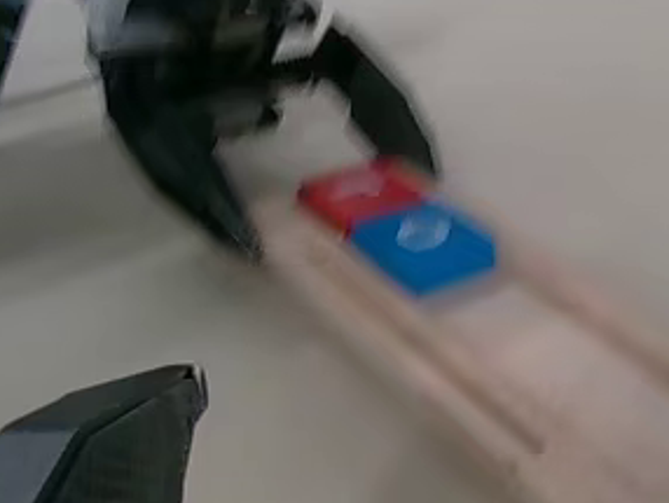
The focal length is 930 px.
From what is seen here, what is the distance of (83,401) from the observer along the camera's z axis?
0.300 feet

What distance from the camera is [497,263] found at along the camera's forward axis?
262mm

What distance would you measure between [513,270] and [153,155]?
10.9 centimetres

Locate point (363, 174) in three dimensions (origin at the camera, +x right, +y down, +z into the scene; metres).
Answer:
(0.010, -0.024, 0.299)

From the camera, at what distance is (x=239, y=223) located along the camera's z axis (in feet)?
0.877

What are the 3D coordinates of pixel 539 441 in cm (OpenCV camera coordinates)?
(4.5, 4.1, 19.6)

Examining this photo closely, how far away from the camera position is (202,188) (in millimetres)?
270

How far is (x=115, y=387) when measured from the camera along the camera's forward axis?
0.101m

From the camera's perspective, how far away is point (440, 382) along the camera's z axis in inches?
8.46

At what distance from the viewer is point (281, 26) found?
0.305 meters

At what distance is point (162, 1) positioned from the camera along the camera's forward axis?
0.952 feet

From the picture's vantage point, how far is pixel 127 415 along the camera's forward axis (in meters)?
0.085

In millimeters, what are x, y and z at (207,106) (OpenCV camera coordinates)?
(-38, -45, 304)
